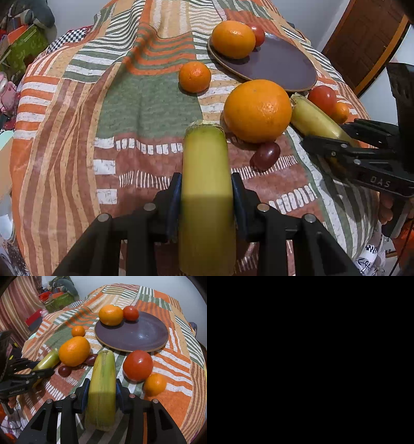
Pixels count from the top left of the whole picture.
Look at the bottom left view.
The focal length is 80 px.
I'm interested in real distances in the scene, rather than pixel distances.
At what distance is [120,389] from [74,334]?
0.171 m

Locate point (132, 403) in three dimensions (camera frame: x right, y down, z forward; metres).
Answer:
(0.030, 0.040, 0.065)

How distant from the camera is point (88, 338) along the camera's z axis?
192mm

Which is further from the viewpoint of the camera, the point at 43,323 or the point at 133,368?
the point at 43,323

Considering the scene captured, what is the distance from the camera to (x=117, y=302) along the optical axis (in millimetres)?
296

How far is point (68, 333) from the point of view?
231 mm

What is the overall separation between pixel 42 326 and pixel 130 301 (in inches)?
16.77

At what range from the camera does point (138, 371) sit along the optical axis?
0.311 feet

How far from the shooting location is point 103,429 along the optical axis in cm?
5.4

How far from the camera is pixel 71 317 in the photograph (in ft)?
0.795

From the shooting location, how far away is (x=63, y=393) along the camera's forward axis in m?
0.118

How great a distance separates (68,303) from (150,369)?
163.9cm

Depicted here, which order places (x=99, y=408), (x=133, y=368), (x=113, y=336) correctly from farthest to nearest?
1. (x=113, y=336)
2. (x=133, y=368)
3. (x=99, y=408)

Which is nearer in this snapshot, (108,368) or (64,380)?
(108,368)

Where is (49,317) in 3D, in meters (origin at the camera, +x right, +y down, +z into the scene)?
(-0.252, -0.220, 0.287)

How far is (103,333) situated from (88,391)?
0.140 meters

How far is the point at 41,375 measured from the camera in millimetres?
124
